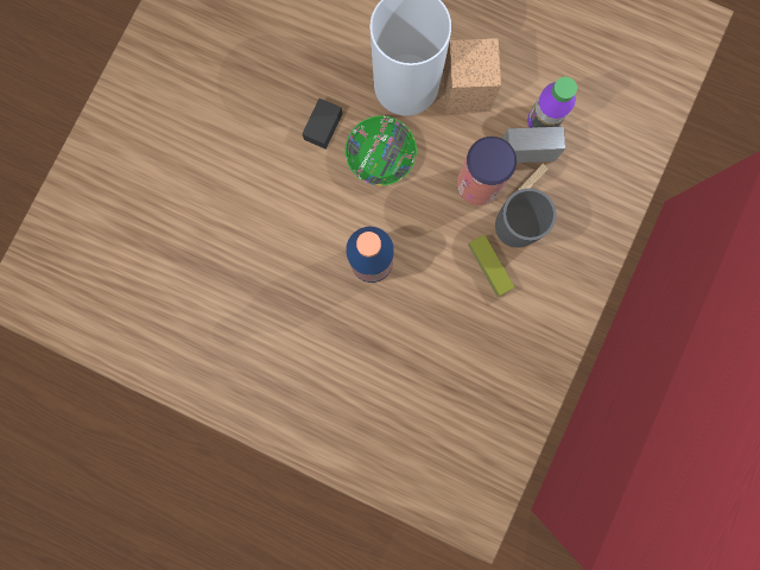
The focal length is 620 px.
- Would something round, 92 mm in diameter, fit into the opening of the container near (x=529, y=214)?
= No.
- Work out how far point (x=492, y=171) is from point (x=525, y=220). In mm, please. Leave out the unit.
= 140
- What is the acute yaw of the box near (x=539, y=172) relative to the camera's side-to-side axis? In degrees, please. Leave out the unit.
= 46
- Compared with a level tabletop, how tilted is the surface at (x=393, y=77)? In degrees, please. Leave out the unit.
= 90
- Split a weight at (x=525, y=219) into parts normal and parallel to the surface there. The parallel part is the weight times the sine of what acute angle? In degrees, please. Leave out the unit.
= 0
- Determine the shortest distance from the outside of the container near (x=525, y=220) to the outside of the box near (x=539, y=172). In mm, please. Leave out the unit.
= 7
